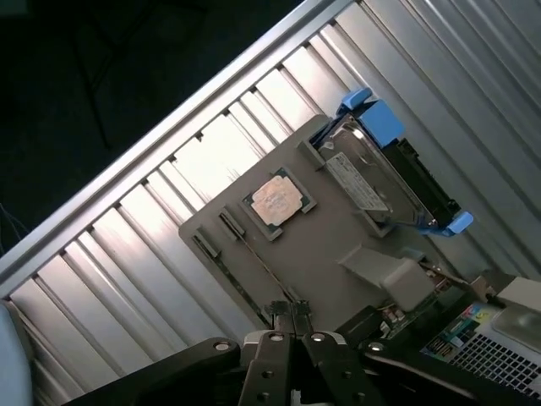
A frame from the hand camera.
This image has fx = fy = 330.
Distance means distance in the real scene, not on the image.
distance from the spot at pixel (118, 106) to the spot at pixel (101, 227) is roughly 37.4 inches
Measured from the camera, the spot at pixel (78, 74) is 46.4 inches away.
The depth of the spot at pixel (118, 106) is 46.0 inches.
